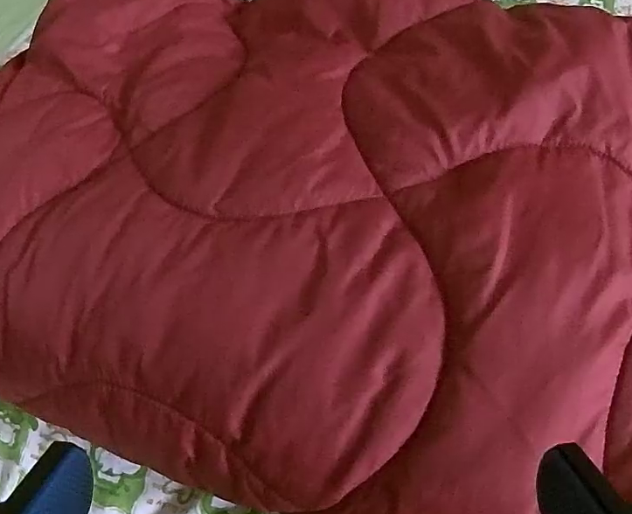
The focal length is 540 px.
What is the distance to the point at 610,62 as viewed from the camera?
0.732ft

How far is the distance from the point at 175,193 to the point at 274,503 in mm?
128

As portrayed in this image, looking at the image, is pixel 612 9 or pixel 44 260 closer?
pixel 44 260

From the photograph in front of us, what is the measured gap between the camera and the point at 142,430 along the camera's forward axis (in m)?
0.19

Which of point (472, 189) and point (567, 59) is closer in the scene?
point (472, 189)

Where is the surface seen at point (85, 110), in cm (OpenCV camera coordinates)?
(-12.9, -8.4, 27.5)

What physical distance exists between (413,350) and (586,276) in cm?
6.6

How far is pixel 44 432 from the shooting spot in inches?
10.59

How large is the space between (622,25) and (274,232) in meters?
0.22

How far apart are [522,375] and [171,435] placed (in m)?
0.12

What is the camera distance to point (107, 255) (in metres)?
0.20

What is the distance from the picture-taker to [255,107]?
23.8cm

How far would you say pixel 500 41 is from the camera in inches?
9.33

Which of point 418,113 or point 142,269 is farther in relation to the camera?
point 418,113

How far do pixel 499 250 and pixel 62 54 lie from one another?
11.32 inches

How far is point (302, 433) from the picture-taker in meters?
0.17

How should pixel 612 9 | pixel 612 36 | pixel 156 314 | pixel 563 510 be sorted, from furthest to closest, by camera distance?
pixel 612 9
pixel 612 36
pixel 156 314
pixel 563 510

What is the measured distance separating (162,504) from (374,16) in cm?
28.2

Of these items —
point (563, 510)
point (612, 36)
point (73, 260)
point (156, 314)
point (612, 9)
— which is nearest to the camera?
point (563, 510)

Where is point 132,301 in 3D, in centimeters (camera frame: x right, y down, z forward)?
(-6.8, 1.6, 19.1)

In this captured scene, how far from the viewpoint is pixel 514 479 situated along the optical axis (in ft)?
0.48

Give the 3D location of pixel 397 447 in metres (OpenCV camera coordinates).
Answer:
(0.026, 0.059, 0.159)

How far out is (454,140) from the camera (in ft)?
0.69
